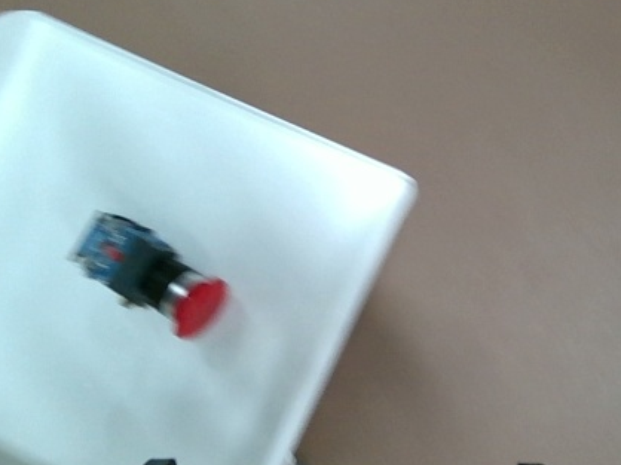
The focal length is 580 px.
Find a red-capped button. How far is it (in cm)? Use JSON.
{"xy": [202, 302], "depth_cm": 30.6}
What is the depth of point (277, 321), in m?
0.33
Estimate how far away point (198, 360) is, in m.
0.34
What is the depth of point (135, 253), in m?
0.31
